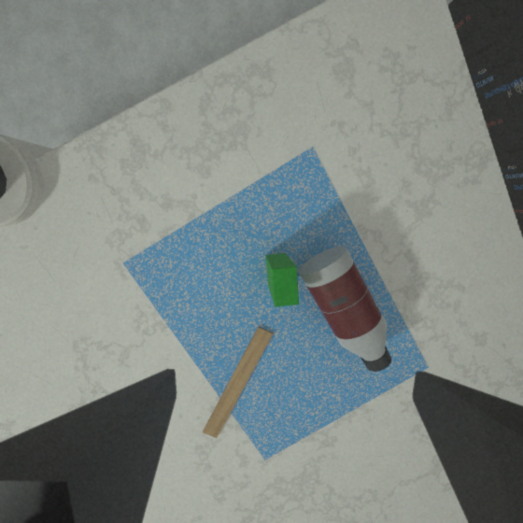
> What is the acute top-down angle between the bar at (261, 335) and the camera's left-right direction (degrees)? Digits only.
63
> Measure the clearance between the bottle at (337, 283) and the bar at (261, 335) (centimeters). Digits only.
6.2
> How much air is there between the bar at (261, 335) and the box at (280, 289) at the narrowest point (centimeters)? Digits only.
4.9
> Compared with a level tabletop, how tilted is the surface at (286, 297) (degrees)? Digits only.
0
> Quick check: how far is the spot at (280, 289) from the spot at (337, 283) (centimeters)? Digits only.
5.9
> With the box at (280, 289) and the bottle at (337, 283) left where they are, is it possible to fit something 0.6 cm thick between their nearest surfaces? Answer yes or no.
yes
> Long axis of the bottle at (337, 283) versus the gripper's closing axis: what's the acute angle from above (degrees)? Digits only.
59
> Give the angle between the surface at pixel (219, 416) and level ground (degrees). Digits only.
0
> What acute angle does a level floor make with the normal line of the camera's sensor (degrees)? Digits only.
78
